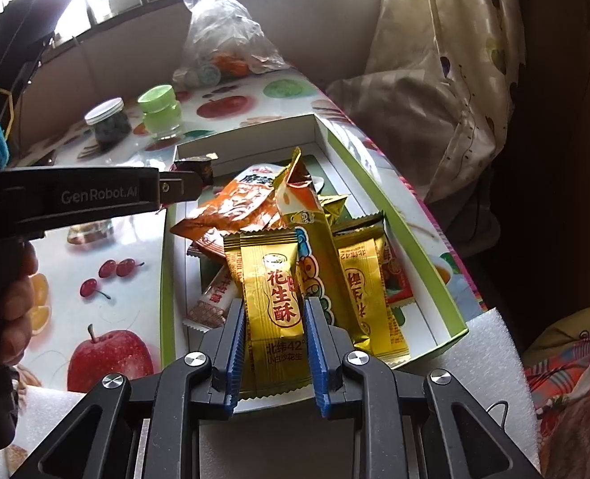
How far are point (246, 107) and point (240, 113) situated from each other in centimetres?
2.3

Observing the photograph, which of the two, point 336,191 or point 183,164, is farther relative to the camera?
point 336,191

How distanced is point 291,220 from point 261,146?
0.504 ft

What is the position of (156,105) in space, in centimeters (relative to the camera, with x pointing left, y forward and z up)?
(18.0, 29.9, 17.9)

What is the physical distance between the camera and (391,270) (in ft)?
0.527

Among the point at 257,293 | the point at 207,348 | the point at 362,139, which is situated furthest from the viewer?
the point at 362,139

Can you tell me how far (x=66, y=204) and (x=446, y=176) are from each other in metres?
0.568

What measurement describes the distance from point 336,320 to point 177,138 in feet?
1.055

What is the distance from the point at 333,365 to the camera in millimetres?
76

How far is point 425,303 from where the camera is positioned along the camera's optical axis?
0.146 meters

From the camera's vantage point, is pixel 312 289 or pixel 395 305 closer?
pixel 312 289

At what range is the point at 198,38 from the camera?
1.245ft

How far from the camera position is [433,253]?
18.8cm

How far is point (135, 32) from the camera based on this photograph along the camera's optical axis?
1.360 feet

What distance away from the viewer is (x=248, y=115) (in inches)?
13.61

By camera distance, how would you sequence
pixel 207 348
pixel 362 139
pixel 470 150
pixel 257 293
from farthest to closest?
pixel 470 150 → pixel 362 139 → pixel 257 293 → pixel 207 348

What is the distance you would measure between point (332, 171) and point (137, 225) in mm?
189

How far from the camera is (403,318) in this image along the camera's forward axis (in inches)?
5.93

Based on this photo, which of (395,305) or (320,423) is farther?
(395,305)

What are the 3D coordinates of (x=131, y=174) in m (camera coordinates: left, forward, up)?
(0.055, 0.080, 0.022)

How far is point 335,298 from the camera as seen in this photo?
128mm

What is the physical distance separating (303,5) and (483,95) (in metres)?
0.446

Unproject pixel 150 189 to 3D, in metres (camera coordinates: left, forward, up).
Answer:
(0.054, 0.092, 0.019)
